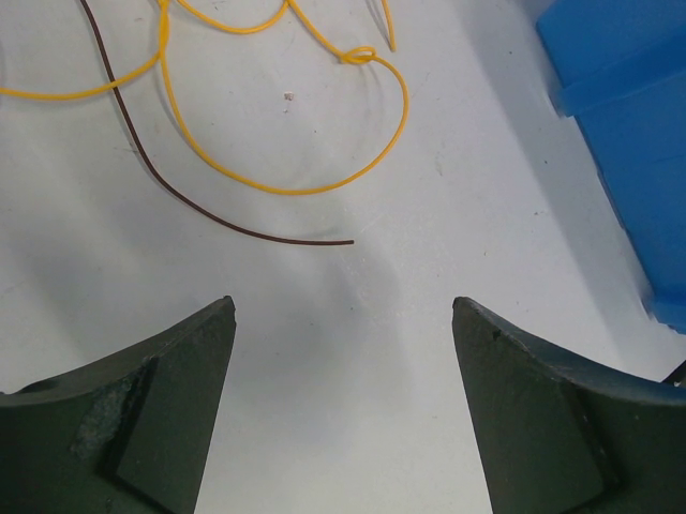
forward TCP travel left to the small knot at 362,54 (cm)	12.2
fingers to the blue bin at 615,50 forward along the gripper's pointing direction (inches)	4.7
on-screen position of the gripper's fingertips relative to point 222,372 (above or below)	above
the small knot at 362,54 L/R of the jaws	right
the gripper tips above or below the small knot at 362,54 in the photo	below
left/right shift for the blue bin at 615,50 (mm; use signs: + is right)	130
